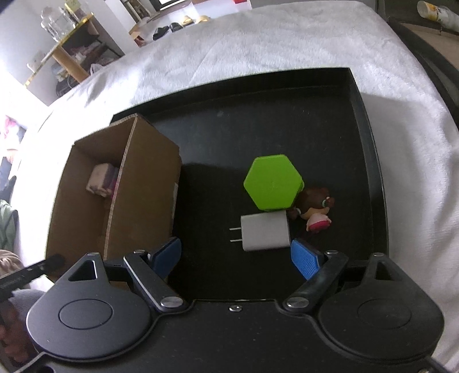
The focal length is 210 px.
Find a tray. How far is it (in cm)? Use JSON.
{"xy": [308, 115], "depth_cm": 24.5}
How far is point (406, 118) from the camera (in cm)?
19.6
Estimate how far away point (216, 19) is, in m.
0.466
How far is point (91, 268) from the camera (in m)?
0.074
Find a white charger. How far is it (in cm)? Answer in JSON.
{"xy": [263, 231], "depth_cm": 19.9}
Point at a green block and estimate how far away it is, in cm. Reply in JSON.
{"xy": [273, 183], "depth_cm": 18.0}
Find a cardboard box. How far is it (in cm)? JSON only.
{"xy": [139, 217], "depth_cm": 18.4}
